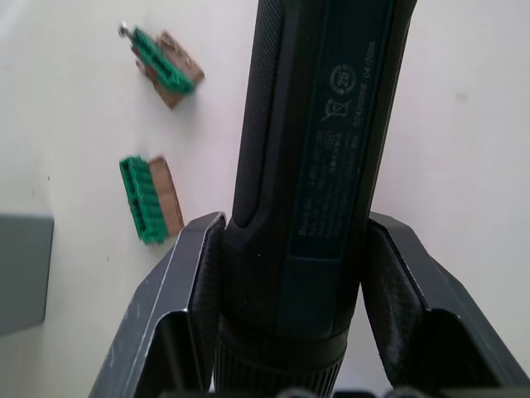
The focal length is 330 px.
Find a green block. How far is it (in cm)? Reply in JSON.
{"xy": [144, 205], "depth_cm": 16.8}
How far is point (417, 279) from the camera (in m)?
0.063
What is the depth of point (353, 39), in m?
0.063
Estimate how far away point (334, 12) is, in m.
0.062
